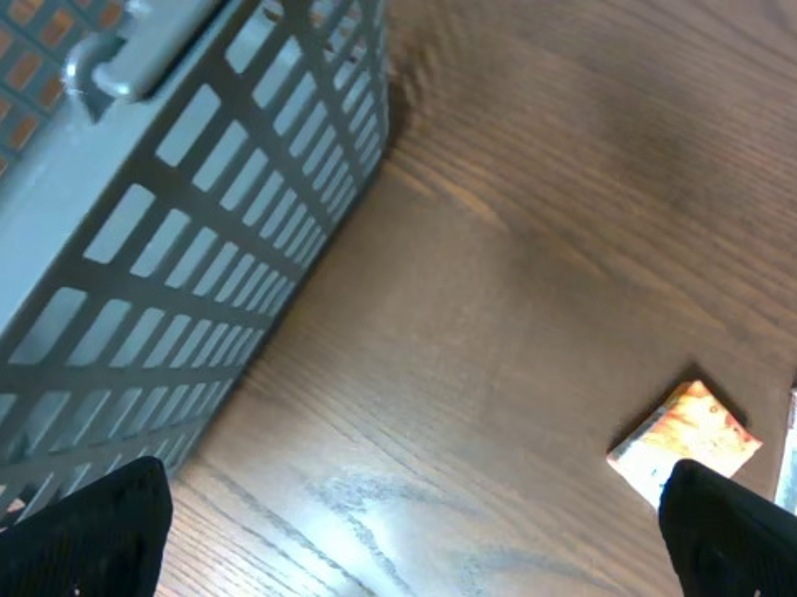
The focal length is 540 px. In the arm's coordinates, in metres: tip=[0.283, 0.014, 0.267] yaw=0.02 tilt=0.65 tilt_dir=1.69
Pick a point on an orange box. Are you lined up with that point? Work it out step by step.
Orange box: at (684, 438)
Spot straight below the gripper: (437, 426)
Offset right in the image ≈ 0.150 m
Offset up in the image ≈ -0.005 m
Image right, in the arm's axes = (cos(yaw), sin(yaw)) = (cos(0.02), sin(0.02)) = (1.000, 0.020)
Image up, in the arm's axes = (-sin(yaw), cos(yaw)) = (-0.020, 1.000)
Move = offset right · image right + offset up · image up = 0.150 · (1.000, 0.020) + (-0.005) · (-0.020, 1.000) = (0.150, -0.002) m
New position = tip + move = (0.283, 0.014) + (0.150, -0.002) = (0.433, 0.012) m
Length of the move = √(0.150² + (-0.002)²) = 0.150 m
Lined up (within 0.02 m)? 0.150 ≥ 0.02, so no
